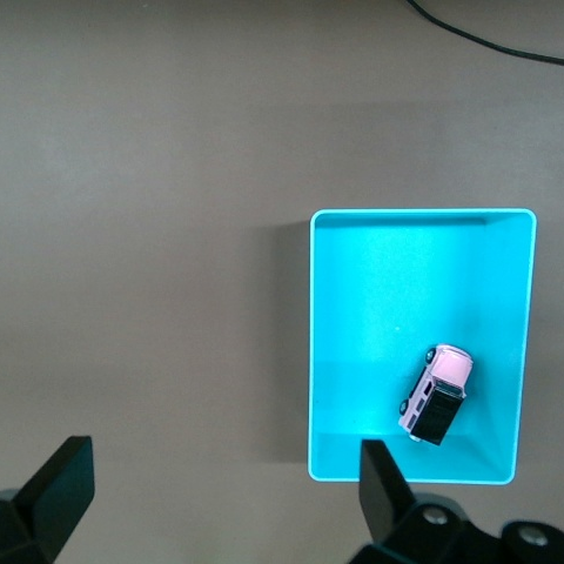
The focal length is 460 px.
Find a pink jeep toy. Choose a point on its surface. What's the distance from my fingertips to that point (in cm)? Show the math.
Where the fingertips would meet: pixel (231, 449), depth ≈ 16.4 cm
Pink jeep toy: pixel (429, 410), depth ≈ 56.4 cm
Ahead = object depth - fingertip depth = 56.4 - 16.4 = 40.0 cm
Right of the fingertips ≈ 22.0 cm
Down from the fingertips ≈ 9.8 cm
Distance = sqrt(ahead^2 + right^2 + down^2) = sqrt(40.0^2 + 22.0^2 + 9.8^2) = 46.7 cm
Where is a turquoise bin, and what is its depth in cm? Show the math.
Pixel: (405, 281)
Edges: (310, 344), (525, 346)
Span in the image = sqrt((525 - 310)^2 + (346 - 344)^2) = 215 px
Physical span ≈ 26.1 cm
Distance = focal length * physical span / span in the image = 460 * 26.1 / 215 = 55.8 cm
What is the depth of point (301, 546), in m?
0.674
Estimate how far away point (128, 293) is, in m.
0.638
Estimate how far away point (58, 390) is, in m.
0.664
